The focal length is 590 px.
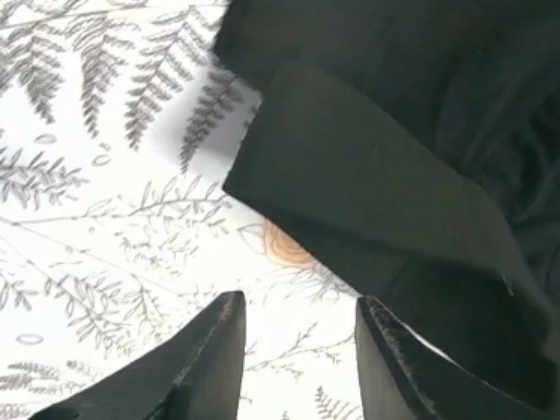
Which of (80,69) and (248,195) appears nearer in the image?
(80,69)

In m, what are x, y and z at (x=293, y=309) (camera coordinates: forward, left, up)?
(0.242, -0.006, -0.041)

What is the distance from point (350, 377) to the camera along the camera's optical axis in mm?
277

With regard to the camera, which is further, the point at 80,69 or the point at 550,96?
the point at 550,96

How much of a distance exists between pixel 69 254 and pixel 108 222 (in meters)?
0.016

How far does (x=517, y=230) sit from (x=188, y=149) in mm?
157

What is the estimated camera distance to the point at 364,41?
0.648 feet

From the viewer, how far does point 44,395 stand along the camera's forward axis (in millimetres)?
212

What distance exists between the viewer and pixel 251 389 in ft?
0.832

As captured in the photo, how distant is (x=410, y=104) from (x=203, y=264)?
0.094m

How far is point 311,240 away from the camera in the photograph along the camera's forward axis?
0.214 m

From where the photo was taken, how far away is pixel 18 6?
15.5 centimetres

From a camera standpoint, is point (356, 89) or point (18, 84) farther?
point (356, 89)

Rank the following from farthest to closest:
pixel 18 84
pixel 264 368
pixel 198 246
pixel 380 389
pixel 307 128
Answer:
pixel 264 368 > pixel 198 246 > pixel 307 128 > pixel 18 84 > pixel 380 389

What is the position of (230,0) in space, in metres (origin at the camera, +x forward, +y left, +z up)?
(0.175, 0.014, 0.061)

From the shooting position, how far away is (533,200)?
249 mm

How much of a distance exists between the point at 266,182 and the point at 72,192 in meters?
0.060

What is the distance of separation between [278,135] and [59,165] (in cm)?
6.6

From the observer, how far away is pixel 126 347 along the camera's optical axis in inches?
8.53

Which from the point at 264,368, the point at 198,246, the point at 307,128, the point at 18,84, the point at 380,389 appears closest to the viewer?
the point at 380,389

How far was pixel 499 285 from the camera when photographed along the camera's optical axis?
0.238m

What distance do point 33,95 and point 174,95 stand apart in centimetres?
3.9

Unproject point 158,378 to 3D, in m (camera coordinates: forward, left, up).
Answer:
(0.090, 0.019, -0.026)
